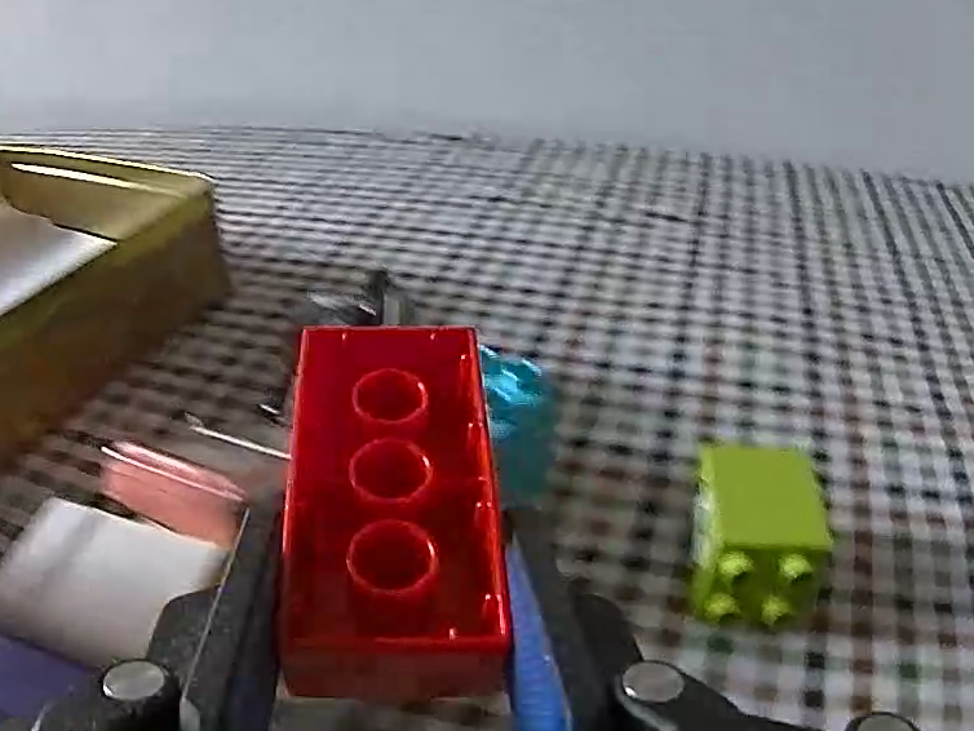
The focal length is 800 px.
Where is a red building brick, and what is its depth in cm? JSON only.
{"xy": [390, 509], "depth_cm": 11.2}
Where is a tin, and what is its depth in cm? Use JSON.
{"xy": [16, 328], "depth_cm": 25.1}
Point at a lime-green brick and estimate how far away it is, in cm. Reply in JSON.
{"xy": [758, 528], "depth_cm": 17.3}
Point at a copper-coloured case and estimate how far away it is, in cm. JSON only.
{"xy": [171, 490], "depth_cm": 17.5}
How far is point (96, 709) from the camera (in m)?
0.071
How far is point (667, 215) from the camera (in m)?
0.398
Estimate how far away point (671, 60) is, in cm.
46.1
